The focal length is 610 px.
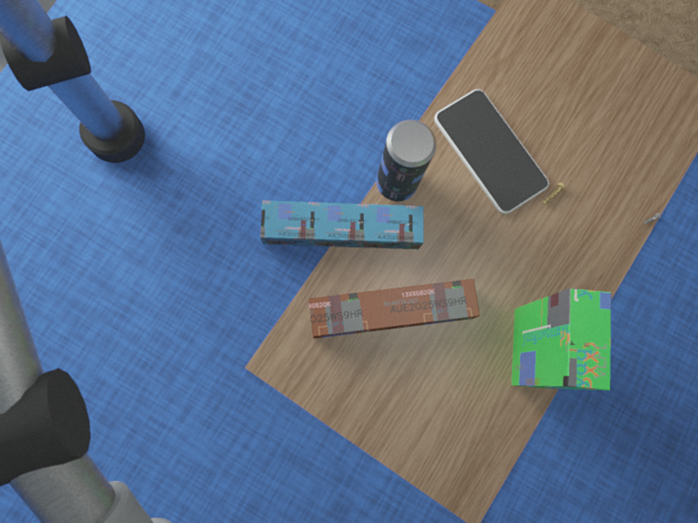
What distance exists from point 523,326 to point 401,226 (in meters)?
0.183

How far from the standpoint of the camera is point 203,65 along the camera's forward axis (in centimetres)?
79.2

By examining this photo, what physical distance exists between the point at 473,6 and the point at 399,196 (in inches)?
11.82

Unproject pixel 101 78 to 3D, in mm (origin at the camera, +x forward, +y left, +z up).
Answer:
(782, 318, 236)

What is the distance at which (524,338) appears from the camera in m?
0.696

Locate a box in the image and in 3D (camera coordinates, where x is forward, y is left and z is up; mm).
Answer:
(341,225), at (718, 9, 43)

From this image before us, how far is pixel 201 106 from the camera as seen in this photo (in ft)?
2.561

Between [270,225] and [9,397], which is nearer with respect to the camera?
[9,397]

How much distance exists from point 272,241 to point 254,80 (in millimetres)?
222

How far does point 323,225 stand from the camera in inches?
28.23

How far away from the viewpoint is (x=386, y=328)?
70.8 cm

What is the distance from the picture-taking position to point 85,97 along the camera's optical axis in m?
0.626

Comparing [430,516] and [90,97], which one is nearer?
[90,97]

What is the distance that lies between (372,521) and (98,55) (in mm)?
671

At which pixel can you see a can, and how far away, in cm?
(405,159), 63.6 cm

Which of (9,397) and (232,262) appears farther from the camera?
(232,262)

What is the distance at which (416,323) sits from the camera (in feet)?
2.304

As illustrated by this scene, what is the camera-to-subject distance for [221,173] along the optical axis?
0.764 m

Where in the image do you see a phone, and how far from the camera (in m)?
(491, 152), 0.776 m

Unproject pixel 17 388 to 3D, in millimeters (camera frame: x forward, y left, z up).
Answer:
(336, 183, -70)
